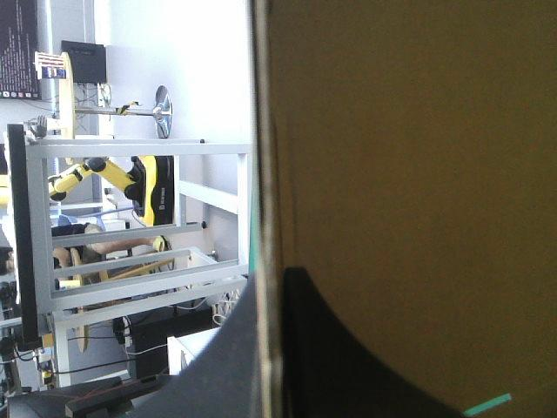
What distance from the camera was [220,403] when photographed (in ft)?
0.200

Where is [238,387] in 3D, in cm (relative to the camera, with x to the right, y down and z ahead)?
(-0.6, 3.0, 6.6)

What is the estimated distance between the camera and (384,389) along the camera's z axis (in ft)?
0.210

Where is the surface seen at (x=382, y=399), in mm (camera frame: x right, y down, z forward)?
(15, 30, 61)

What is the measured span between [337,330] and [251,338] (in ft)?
0.055

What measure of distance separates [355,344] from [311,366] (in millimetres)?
12

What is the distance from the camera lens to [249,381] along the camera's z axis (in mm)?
67

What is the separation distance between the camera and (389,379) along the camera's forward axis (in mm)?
68

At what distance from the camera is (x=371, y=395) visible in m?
0.062

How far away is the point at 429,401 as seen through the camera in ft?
0.201

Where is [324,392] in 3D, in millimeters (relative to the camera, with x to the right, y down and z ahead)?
(7, 30, 64)

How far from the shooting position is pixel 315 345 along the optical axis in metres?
0.079

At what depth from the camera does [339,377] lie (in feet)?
0.223

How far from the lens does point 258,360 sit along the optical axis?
0.243 ft
